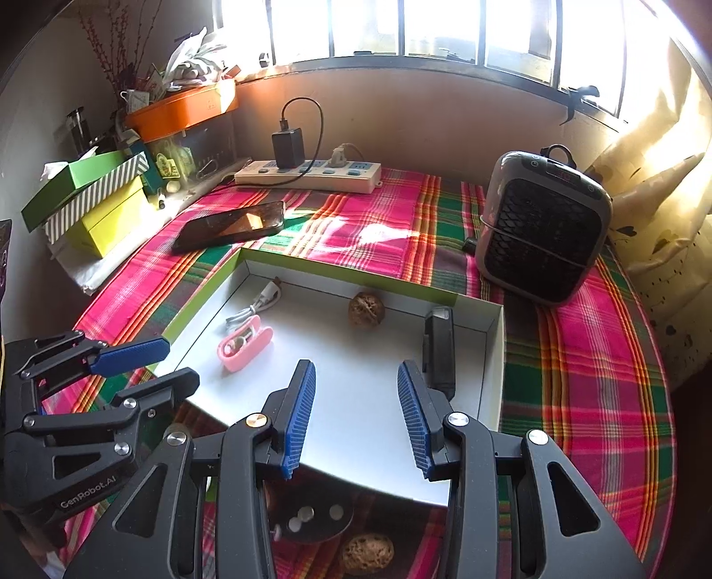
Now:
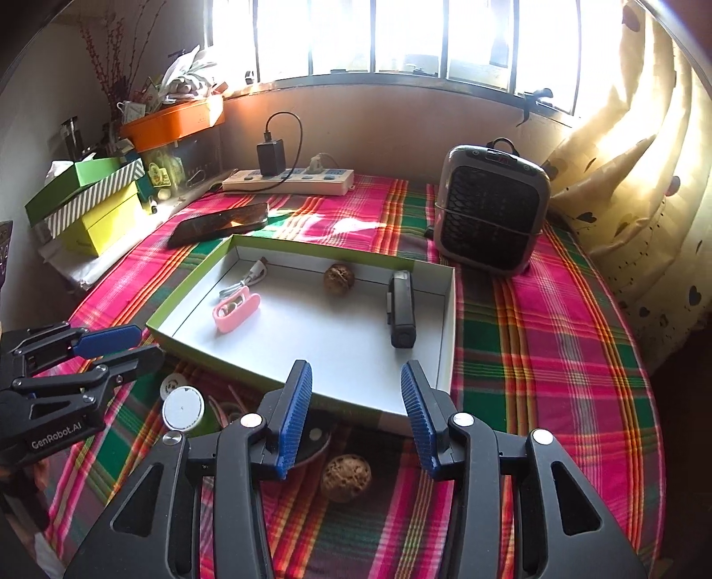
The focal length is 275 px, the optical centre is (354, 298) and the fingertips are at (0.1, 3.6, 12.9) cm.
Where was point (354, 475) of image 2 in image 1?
[377, 559]
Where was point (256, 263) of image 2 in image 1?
[269, 285]
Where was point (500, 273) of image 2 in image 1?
[546, 303]
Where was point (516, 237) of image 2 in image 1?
[570, 267]
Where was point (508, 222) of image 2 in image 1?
[563, 250]
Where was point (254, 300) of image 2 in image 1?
[265, 335]
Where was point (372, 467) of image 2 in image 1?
[395, 546]
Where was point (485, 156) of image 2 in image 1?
[545, 170]
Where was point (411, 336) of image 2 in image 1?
[450, 389]
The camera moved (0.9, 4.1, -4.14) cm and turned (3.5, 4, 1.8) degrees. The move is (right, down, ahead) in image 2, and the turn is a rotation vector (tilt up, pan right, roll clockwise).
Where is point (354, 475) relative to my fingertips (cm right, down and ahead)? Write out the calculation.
Match in image 1: (377, 559)
Lens distortion: too large to triangulate
Depth ≈ 12.4 cm
Right of the camera ≈ 0.0 cm
Down from the camera ≈ 9.4 cm
Offset = (right, down, depth) - fingertips = (0.0, 9.4, 12.4) - (0.1, 3.6, 12.9) = (-0.1, 5.8, -0.5) cm
Would closing now pinch that exact spot? no
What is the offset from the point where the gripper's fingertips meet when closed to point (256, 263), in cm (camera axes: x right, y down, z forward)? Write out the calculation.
Match in image 1: (269, 285)
Lens distortion: small
Without the rotation = (269, 285) rotated by (-3.5, -4, -1.8) degrees = (247, 305)
Shift in y = 305 - 263 = 42 px
Pixels from centre = 305 - 298 = 7 px
Depth = (focal length · move down - pixels from centre · move ahead) / shift = (275 · 4.1 - 7 · (-4.14)) / 42 = (1127.5 - (-28.98)) / 42 = 1156.48 / 42 = 27.5 cm
Right of the camera ≈ -10.2 cm
Down from the camera ≈ -3.7 cm
Offset = (right, down, depth) - fingertips = (-10.2, -3.7, 27.5) - (0.1, 3.6, 12.9) = (-10.3, -7.3, 14.6) cm
Would closing now pinch that exact spot? no
